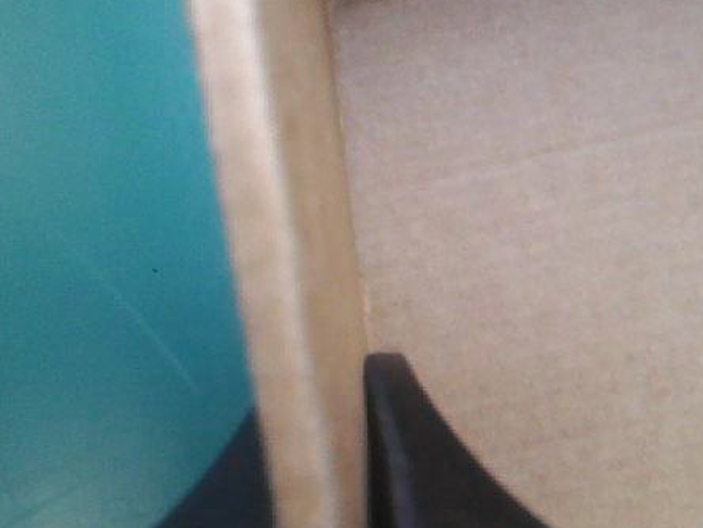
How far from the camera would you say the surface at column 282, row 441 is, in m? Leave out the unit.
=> 0.08
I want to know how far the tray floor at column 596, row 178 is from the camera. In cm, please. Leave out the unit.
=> 15
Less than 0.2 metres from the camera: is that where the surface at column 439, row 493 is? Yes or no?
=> yes
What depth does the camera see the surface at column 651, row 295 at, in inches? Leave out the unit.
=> 6
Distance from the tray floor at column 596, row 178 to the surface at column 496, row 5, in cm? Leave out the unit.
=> 4
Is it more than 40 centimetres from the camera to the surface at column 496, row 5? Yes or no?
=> no
